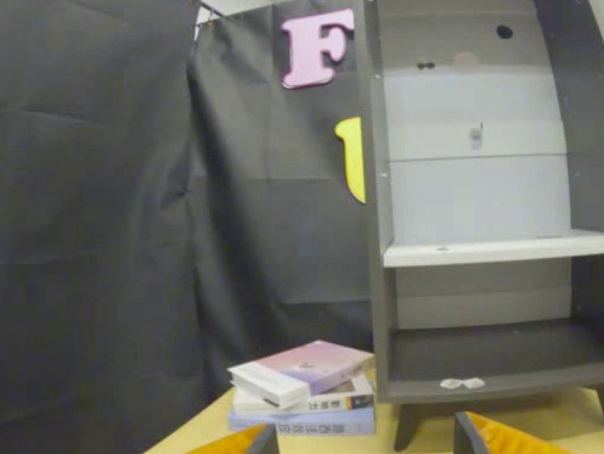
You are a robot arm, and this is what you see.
How far off is point (287, 342) from whoever took this picture (meters)? Tell me briefly.
Answer: About 1.113 meters from the camera.
Determine whether point (380, 183) or point (165, 191) is closer to the camera. Tell me briefly.
Answer: That's point (380, 183).
distance from camera to point (356, 368) (meters)? Tell me briefly.
Answer: Approximately 0.690 meters.
Could you estimate how far point (345, 213) is from the camera (meters)? Tell me briefly.
Answer: About 1.097 meters from the camera.
